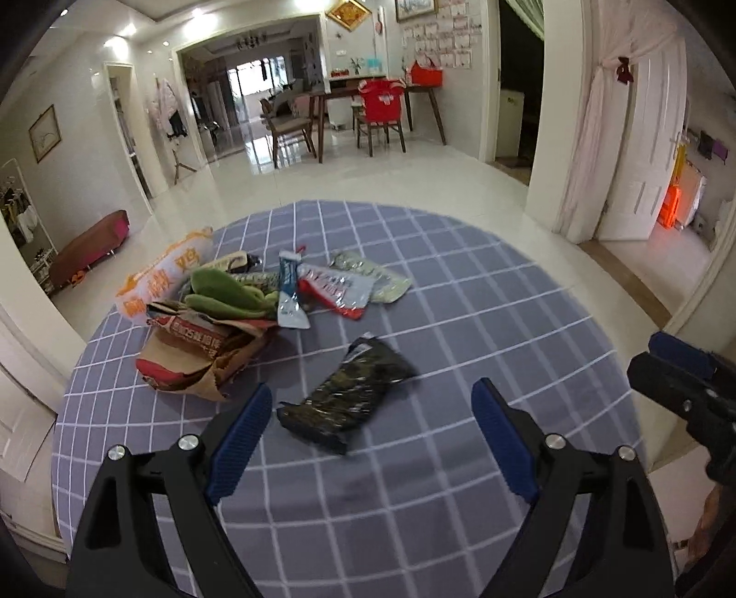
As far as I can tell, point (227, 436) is 70 millimetres from the camera.
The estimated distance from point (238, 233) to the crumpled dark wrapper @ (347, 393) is 269 millimetres.
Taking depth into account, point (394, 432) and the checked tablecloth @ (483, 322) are 98 millimetres apart.
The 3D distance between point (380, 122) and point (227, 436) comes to 2722 millimetres.
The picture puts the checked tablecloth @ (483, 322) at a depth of 187 millimetres.
